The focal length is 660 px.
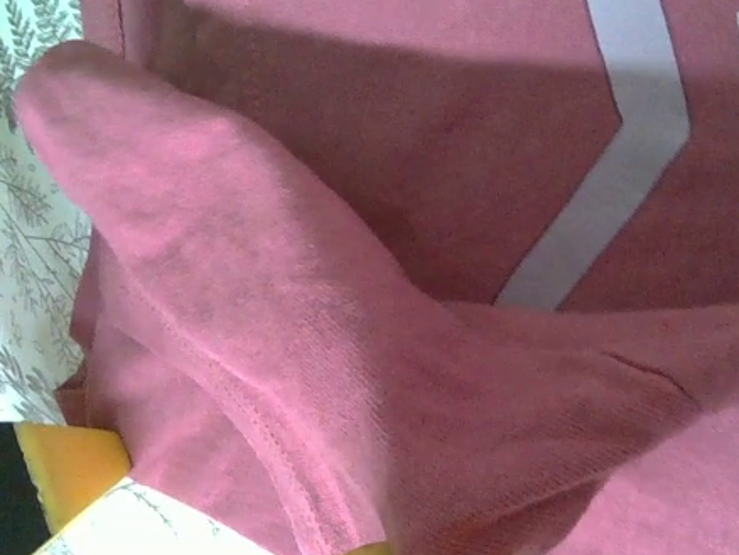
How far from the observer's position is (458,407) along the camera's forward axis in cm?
10.6

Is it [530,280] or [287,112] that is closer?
[530,280]

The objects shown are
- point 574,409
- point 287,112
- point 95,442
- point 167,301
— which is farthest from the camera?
point 95,442

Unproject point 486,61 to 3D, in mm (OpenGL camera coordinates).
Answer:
(23, 43, -133)

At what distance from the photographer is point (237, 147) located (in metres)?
0.144

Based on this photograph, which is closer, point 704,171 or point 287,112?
point 704,171

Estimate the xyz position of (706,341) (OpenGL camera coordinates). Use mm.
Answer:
(55, -11, -105)

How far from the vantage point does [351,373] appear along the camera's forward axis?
0.109 m

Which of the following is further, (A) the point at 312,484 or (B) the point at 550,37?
(A) the point at 312,484

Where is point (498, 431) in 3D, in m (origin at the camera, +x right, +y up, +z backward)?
(0.020, -0.024, -0.101)

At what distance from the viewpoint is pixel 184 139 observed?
0.494 feet

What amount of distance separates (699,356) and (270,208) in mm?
85

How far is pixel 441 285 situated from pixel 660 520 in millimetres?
65

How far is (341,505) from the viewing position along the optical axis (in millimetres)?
154

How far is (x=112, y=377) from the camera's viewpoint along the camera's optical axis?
21.8 centimetres

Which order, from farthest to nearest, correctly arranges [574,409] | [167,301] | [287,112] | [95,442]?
[95,442]
[287,112]
[167,301]
[574,409]

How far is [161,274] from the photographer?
0.150 meters

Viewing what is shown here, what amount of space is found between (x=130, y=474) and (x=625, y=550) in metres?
0.165

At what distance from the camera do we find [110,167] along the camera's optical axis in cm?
16.0

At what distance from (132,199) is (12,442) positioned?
0.291ft

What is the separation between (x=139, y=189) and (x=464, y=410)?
0.095m

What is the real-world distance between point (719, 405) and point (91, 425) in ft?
0.663

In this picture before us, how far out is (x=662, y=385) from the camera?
4.13 inches
